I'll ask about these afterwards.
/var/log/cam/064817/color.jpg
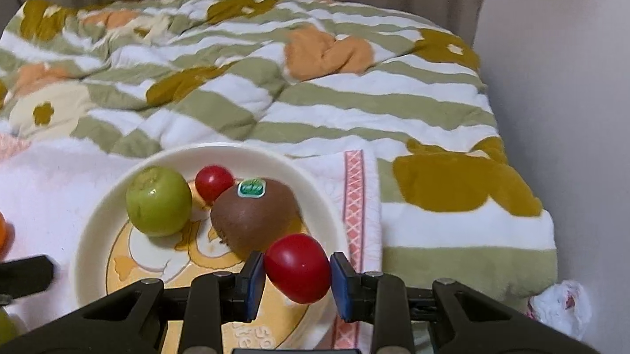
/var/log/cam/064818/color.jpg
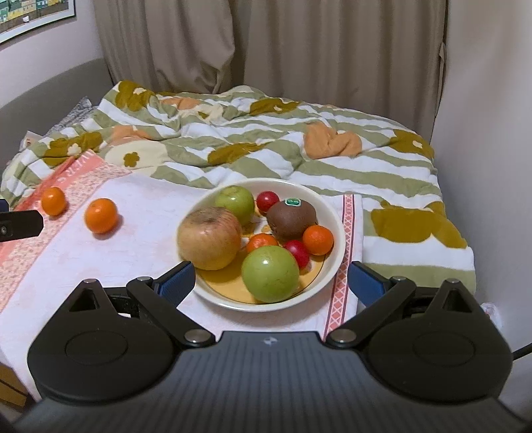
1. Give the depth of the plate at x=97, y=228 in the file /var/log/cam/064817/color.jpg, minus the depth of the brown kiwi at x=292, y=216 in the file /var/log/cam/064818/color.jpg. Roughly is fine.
-6 centimeters
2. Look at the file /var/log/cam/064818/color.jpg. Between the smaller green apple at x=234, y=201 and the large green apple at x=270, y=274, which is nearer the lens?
the large green apple
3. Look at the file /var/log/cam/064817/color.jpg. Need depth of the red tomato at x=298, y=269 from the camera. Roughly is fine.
about 13 centimeters
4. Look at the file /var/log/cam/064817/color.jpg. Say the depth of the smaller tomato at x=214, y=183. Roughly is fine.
about 25 centimeters
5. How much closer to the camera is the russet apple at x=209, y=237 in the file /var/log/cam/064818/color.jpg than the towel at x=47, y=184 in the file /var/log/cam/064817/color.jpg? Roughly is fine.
5 centimeters
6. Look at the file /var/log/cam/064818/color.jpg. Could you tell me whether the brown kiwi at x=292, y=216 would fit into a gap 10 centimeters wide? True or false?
true
